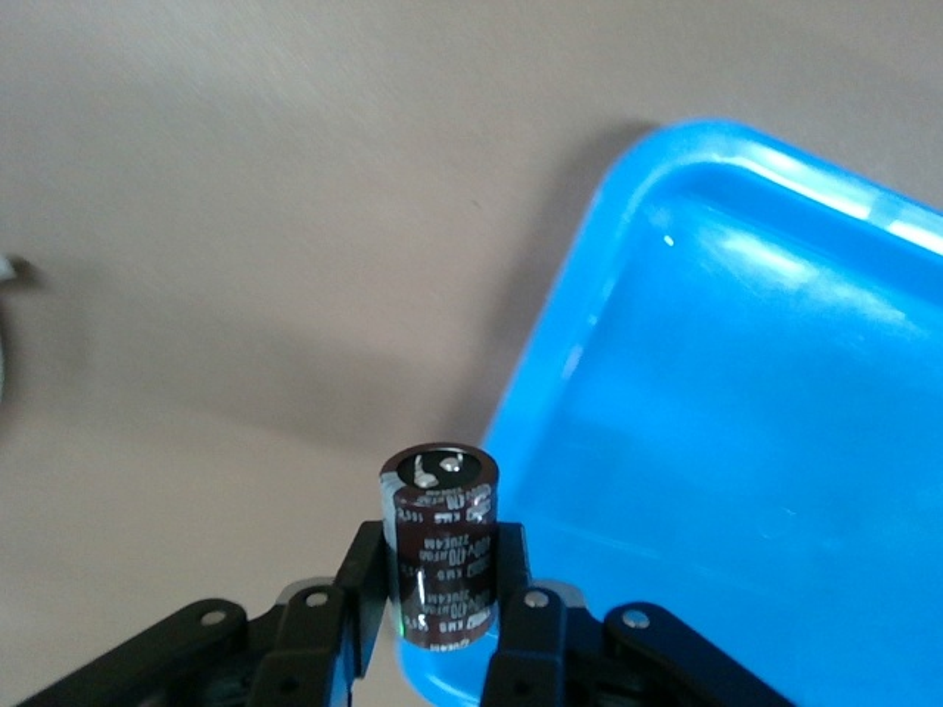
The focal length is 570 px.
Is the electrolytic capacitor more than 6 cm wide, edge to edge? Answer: no
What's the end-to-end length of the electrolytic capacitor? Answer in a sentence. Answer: In real life, the electrolytic capacitor is about 5.3 cm long.
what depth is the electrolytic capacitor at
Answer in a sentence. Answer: The camera sees the electrolytic capacitor at a depth of 13.7 cm.
